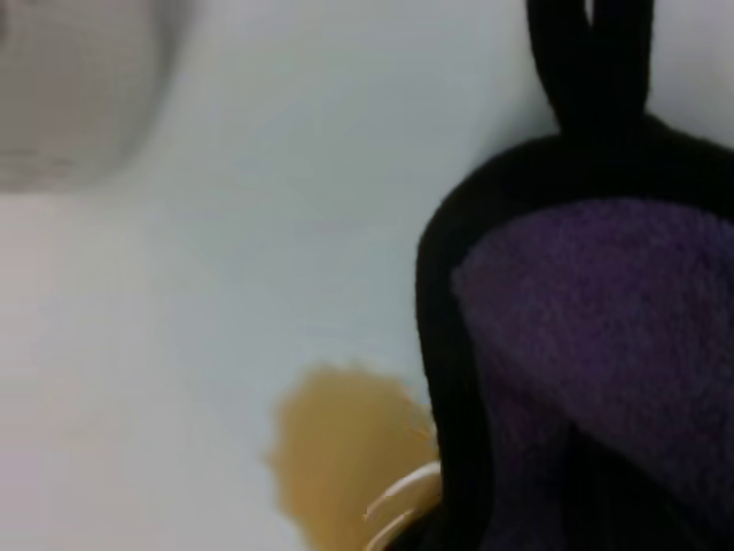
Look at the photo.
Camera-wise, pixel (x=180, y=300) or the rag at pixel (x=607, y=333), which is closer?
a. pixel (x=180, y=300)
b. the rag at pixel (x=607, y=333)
b.
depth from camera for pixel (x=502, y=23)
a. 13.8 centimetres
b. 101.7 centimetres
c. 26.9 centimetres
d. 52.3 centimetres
a.
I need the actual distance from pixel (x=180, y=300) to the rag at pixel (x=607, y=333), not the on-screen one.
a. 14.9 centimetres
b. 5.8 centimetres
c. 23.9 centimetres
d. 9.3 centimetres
d.
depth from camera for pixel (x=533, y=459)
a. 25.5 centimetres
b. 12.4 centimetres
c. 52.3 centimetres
b.
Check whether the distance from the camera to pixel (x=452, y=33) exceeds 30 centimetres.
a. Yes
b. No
b.
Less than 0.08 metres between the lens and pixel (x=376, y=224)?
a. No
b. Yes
a.
